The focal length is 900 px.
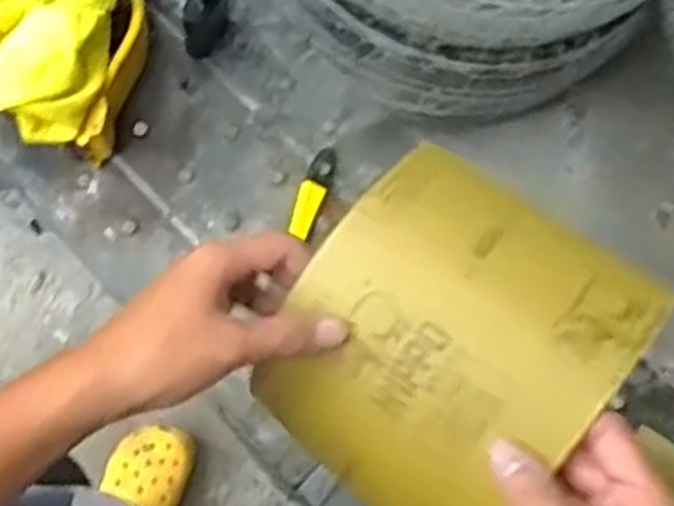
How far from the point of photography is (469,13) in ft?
3.609

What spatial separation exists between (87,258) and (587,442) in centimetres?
37.1

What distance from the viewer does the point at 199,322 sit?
16.76 inches

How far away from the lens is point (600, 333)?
1.478ft

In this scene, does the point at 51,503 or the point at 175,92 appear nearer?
the point at 51,503

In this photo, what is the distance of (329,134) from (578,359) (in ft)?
1.057

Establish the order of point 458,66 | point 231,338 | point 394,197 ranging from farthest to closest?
point 458,66
point 394,197
point 231,338

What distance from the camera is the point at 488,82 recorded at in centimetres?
126.8

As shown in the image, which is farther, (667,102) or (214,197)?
(667,102)

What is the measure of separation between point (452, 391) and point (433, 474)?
4.3 centimetres

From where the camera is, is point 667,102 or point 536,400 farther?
point 667,102

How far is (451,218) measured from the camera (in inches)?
18.61

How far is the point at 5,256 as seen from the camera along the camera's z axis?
1286 millimetres

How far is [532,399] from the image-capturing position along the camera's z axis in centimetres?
44.3

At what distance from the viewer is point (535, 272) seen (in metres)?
0.463

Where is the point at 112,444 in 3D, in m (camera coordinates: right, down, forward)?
(-0.313, 0.264, 1.267)

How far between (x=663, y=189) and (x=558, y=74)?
0.326m

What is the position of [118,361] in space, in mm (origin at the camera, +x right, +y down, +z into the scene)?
(-98, 49, 405)

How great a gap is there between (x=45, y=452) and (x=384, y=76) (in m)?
0.946

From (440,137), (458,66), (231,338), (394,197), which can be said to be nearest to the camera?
(231,338)

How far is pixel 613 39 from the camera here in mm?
1305

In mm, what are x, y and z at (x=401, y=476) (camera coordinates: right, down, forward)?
(28, 106, 471)

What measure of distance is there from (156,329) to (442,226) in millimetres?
153
